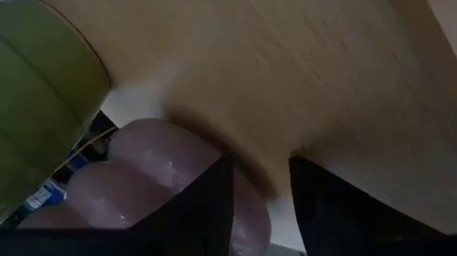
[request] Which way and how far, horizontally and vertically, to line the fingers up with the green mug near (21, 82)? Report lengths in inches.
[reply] Shift it 3.8 inches left and 1.1 inches up.
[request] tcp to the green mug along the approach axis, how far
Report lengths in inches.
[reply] Estimated 0.9 inches.
